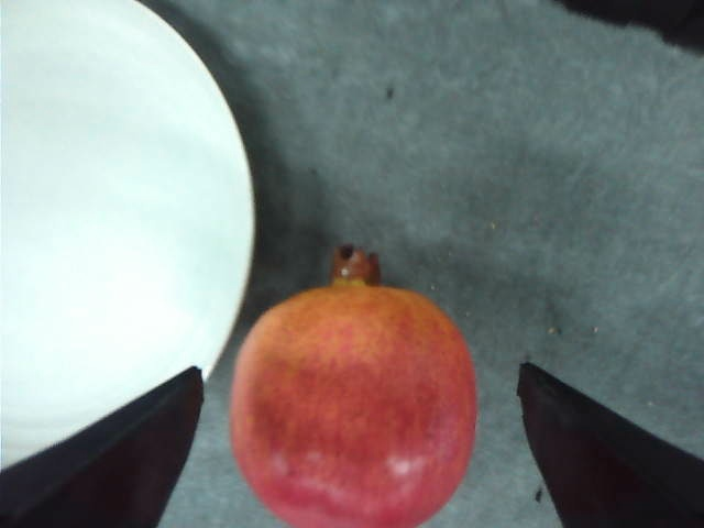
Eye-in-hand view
Prompt: Check if pixel (122, 468) is closer to camera than pixel (39, 59).
Response: yep

Prompt: How far is it from pixel (275, 81) over to pixel (607, 87)? Reply in plain English.
Response: roughly 5.1 inches

Prompt: Pixel (623, 440) and pixel (275, 81): which is further from the camera? Reply in plain English.
Response: Probably pixel (275, 81).

Prompt: Find the depth of pixel (79, 370). Reply in plain English.
Response: 8.2 inches, roughly.

